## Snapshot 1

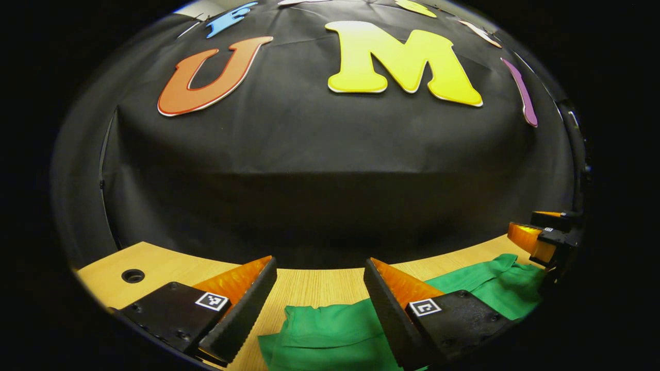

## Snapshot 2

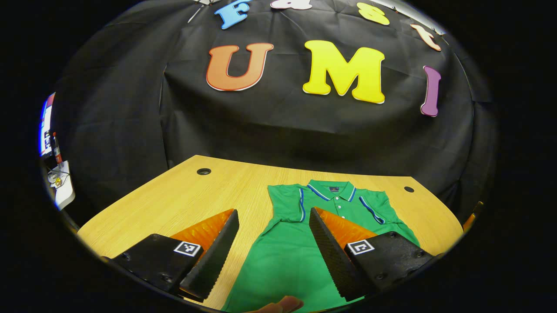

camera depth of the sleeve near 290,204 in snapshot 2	0.36 meters
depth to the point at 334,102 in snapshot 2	0.44 meters
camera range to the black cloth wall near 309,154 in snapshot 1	0.25 meters
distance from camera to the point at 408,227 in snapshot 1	0.28 meters
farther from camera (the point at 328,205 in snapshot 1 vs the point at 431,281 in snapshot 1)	the point at 328,205 in snapshot 1
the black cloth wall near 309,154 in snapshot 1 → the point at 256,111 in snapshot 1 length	0.14 meters
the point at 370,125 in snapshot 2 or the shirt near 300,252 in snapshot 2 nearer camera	the shirt near 300,252 in snapshot 2
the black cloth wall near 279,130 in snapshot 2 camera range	0.52 meters
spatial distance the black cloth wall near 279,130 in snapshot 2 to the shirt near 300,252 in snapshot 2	0.45 meters
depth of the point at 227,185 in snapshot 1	0.26 meters
